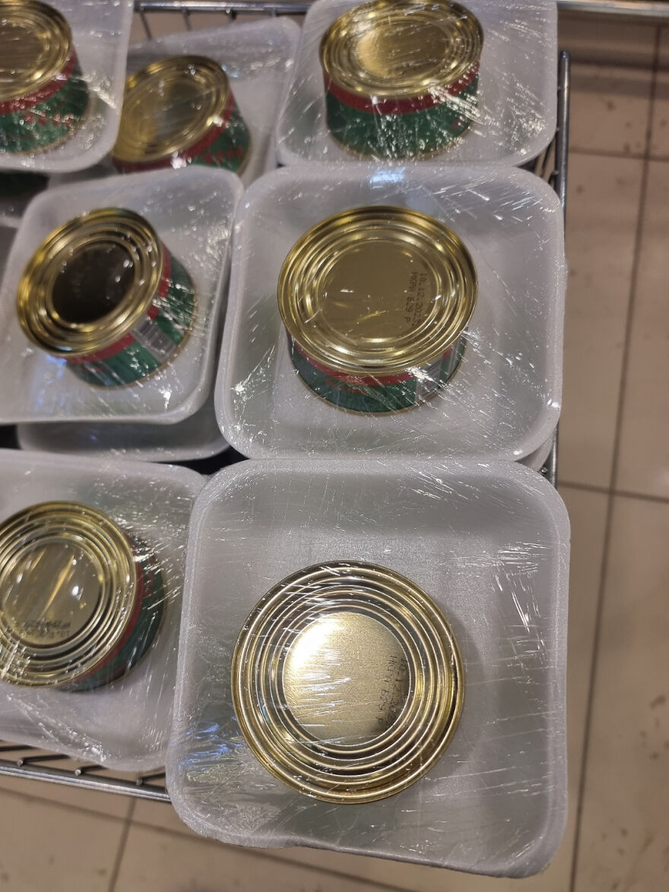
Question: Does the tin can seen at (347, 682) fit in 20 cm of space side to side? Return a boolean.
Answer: True

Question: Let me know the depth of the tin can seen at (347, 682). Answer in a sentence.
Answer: The picture puts the tin can seen at (347, 682) at a depth of 34.9 cm.

